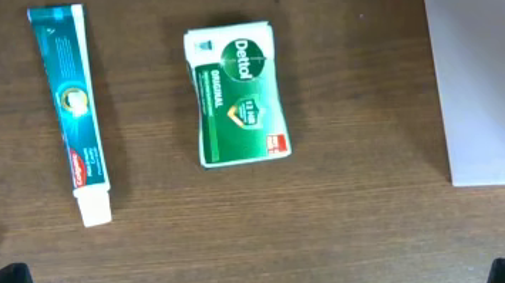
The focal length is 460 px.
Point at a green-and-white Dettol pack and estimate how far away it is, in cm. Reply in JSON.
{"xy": [229, 51], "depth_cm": 28.6}
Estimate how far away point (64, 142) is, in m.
0.278
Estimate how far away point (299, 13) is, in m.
0.327
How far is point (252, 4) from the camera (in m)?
0.324
